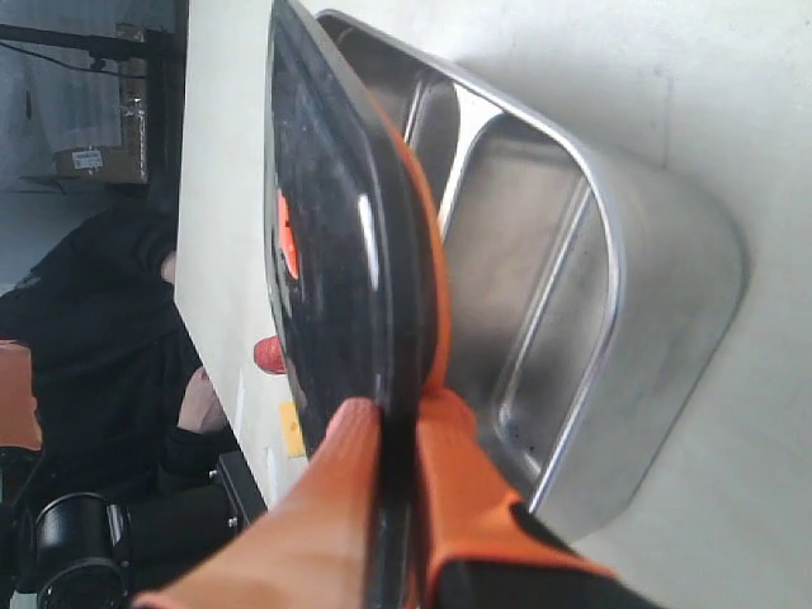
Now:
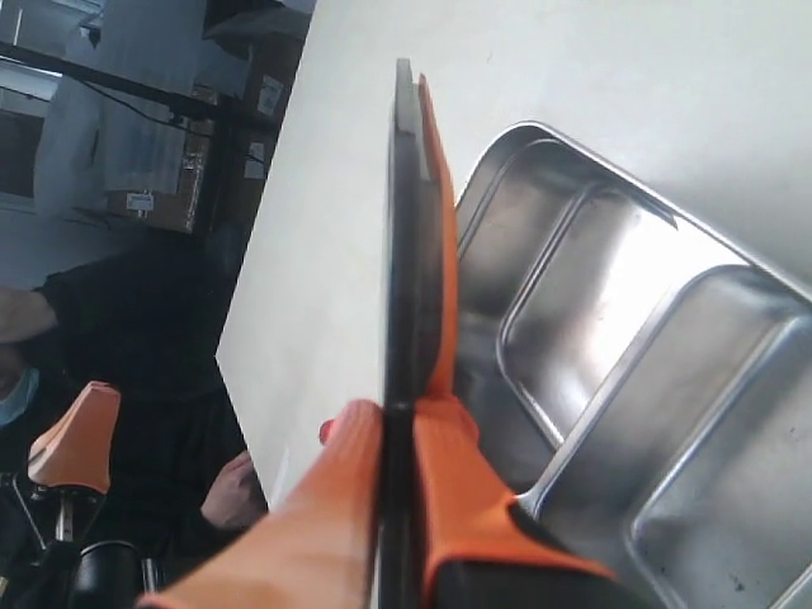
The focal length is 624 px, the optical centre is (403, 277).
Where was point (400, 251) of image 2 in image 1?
moved
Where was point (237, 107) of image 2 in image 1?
[167, 41]
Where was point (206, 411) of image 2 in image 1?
[179, 357]
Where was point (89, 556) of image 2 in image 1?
[53, 511]
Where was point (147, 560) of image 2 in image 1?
[112, 506]
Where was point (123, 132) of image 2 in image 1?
[54, 88]
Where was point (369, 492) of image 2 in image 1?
on the gripper
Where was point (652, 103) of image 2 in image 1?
out of view
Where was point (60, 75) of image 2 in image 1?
out of view
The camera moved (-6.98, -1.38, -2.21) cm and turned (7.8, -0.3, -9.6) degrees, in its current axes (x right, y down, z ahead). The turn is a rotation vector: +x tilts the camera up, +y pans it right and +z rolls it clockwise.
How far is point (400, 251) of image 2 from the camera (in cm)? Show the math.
Same point in image 1: it moved, so can't triangulate
Estimated depth ≈ 10.8 cm
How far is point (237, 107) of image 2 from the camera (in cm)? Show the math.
Same point in image 1: (167, 41)
Lens distortion: small
With the camera's turn undone = (167, 41) rotated by (-7.8, 0.3, 9.6) degrees = (215, 100)
Disparity in x = 215 - 237 = -22 px
Pixels from centre = 215 - 403 = -188 px
Depth = (focal length * move right - pixels from centre * move ahead) / disparity = (624 * (-6.98) - (-188) * (-2.21)) / (-22) = (-4355.52 - 415.48) / (-22) = -4771 / (-22) = 216.9 cm
